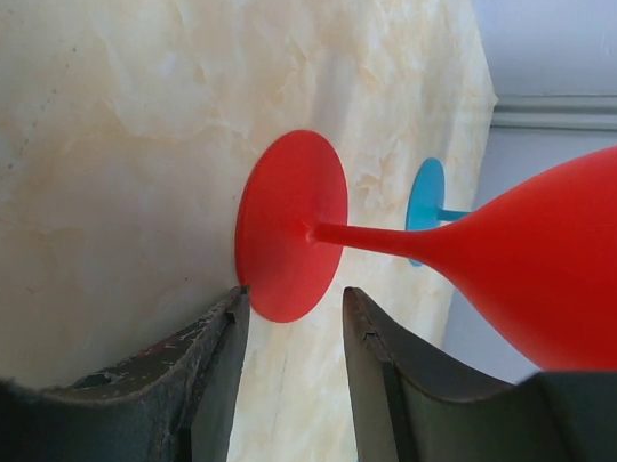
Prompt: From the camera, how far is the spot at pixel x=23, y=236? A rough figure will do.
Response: 0.09 metres.

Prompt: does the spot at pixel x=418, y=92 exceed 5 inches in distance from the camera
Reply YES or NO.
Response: YES.

